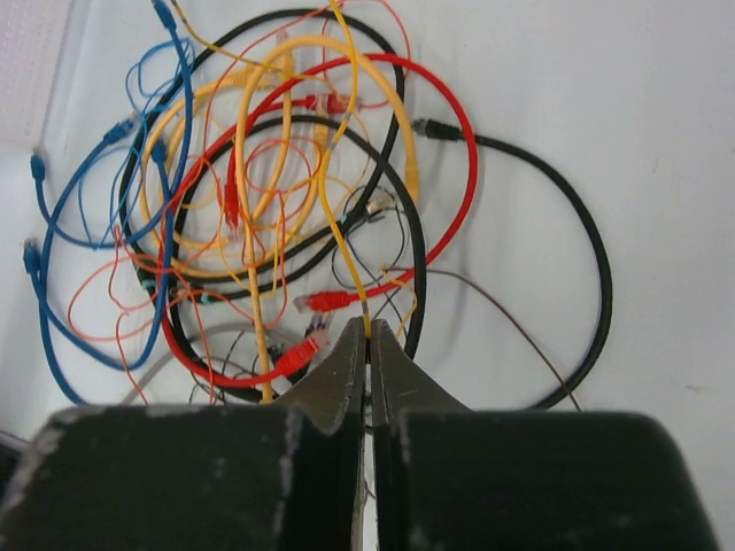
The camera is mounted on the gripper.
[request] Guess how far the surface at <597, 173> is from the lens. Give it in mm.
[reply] About 272 mm
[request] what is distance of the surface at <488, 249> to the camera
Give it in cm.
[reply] About 29.2 cm
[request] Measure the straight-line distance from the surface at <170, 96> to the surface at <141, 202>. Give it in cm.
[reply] About 10.8 cm
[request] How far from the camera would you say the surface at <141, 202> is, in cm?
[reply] About 40.2 cm
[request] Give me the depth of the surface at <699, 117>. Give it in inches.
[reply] About 10.0 in
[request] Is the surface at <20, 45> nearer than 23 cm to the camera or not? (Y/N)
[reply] N
